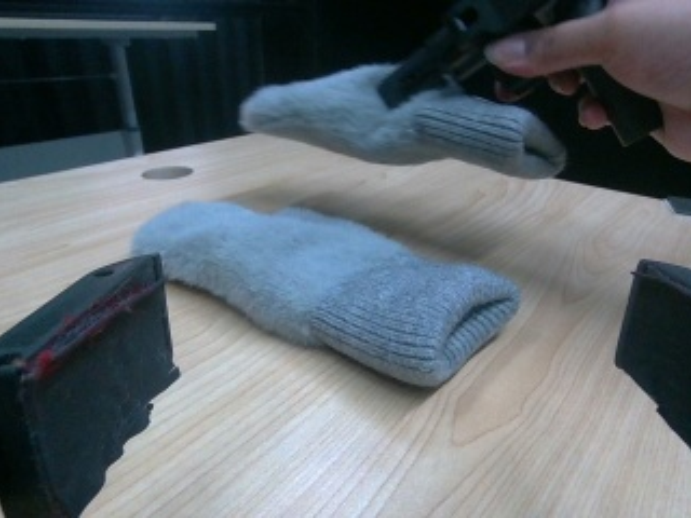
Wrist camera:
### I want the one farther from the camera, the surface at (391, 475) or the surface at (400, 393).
surface at (400, 393)

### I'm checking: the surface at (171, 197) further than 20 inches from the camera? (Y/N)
N

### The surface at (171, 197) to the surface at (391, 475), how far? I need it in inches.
13.0

